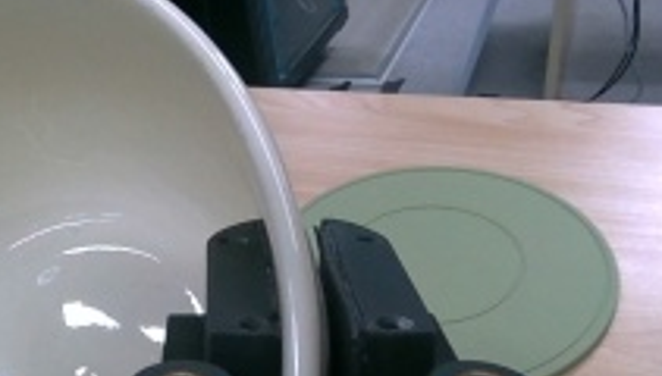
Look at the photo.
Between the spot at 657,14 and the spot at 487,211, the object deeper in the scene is the spot at 657,14.
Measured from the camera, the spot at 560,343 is 28.5 cm away.
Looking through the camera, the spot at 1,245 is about 16.6 cm away.
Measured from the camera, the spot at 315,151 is 42.7 cm away.
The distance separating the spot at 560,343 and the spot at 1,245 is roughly 21.8 cm.
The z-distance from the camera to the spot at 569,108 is 43.9 cm.
